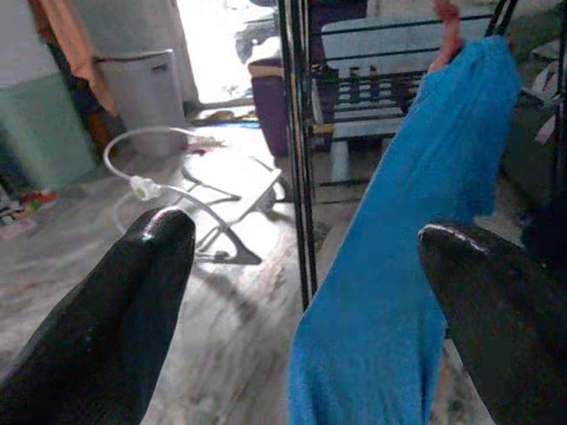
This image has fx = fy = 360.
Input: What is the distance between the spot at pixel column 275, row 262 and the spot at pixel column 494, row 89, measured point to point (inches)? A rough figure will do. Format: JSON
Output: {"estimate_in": 40}
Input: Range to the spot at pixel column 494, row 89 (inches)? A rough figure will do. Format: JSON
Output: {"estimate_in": 11}
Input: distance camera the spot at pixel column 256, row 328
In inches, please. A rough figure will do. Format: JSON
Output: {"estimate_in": 40}
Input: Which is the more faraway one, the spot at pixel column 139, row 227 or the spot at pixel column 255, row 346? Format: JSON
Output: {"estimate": "spot at pixel column 255, row 346"}
